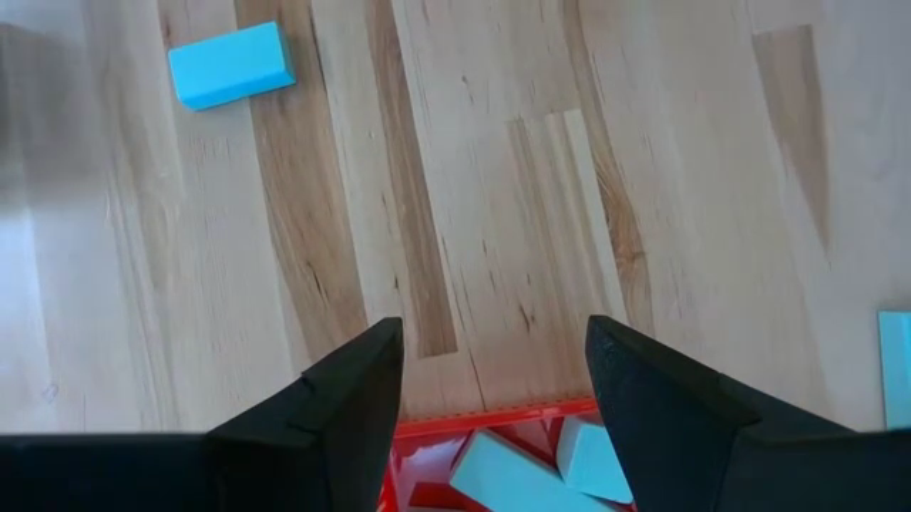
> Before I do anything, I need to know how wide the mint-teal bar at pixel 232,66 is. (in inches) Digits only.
1.3
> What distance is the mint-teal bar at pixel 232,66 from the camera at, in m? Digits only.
0.240
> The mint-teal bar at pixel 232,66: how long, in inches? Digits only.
2.4
